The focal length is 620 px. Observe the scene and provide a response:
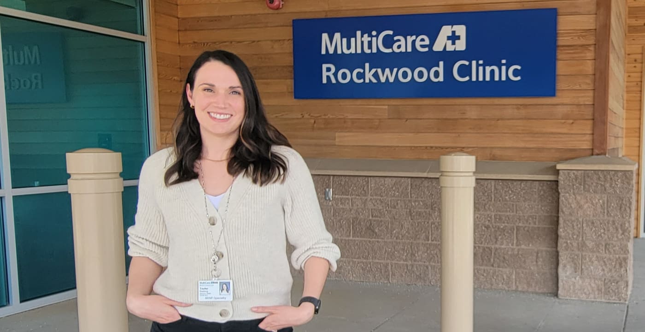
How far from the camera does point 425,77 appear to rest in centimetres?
481

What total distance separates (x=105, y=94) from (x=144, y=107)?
0.43m

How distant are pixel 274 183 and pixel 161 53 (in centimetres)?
417

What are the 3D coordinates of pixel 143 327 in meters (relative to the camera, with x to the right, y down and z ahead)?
(-1.14, 1.03, 3.92)

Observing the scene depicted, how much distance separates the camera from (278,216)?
1.60 meters

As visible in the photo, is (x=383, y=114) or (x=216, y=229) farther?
(x=383, y=114)

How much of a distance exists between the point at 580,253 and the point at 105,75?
3.88m

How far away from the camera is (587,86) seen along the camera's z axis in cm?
445

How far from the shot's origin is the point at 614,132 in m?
5.29

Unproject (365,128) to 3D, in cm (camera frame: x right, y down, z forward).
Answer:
(35, -31, 503)

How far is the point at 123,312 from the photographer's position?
2174 millimetres

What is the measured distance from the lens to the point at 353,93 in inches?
197

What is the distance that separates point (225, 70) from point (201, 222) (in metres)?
0.40

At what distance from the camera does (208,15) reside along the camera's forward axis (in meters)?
5.48

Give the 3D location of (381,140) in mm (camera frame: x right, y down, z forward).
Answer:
(476, -207, 4996)

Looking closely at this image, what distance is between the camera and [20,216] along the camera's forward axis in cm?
431

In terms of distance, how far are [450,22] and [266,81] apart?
163cm

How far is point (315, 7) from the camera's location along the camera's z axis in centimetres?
510

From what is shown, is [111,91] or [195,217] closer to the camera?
[195,217]

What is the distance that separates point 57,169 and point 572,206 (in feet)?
12.3

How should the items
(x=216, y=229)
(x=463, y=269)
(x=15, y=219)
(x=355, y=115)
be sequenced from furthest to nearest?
(x=355, y=115) > (x=15, y=219) > (x=463, y=269) > (x=216, y=229)

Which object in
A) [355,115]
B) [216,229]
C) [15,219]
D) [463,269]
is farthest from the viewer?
[355,115]
